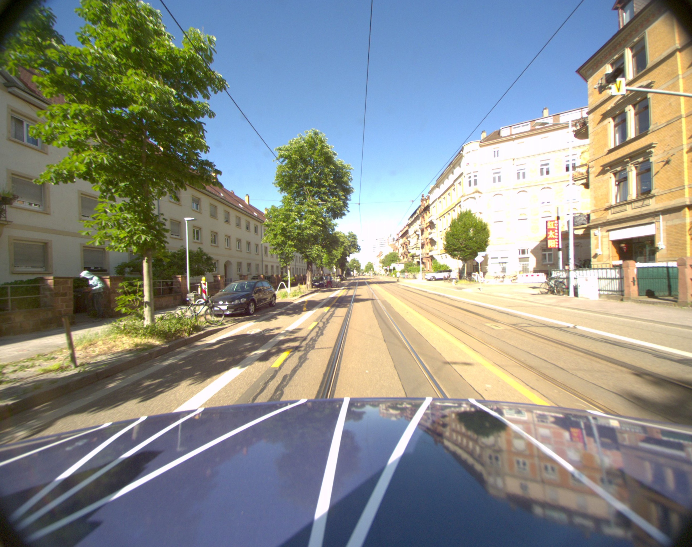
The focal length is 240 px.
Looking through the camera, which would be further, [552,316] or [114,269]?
[114,269]

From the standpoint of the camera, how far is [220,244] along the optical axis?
27011mm

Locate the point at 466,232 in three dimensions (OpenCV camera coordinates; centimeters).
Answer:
(1483, -545, 3015)

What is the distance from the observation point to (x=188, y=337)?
6473mm

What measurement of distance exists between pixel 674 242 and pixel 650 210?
2.16 meters

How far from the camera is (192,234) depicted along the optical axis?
73.7ft

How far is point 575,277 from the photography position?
1192cm

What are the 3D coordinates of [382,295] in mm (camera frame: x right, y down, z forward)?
(2575, 1420, 17781)

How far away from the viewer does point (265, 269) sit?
1558 inches

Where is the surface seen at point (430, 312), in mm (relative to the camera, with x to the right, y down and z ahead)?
(3457, 1497, 10153)

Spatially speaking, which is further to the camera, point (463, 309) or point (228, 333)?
point (463, 309)

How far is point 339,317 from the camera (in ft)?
30.8

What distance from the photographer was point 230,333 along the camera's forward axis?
7.61 m

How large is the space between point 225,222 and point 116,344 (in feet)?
82.8

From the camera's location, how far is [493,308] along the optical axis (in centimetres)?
1069

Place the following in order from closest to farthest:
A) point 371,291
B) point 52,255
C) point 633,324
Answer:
1. point 633,324
2. point 52,255
3. point 371,291

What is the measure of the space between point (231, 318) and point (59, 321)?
488 cm

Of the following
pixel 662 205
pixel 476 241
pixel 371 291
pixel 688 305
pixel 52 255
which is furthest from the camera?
pixel 476 241

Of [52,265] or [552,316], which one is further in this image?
[52,265]

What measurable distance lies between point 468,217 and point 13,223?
1437 inches

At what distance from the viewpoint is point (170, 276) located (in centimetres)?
1484

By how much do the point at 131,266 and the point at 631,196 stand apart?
30295 mm

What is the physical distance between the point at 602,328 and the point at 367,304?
8.91 meters
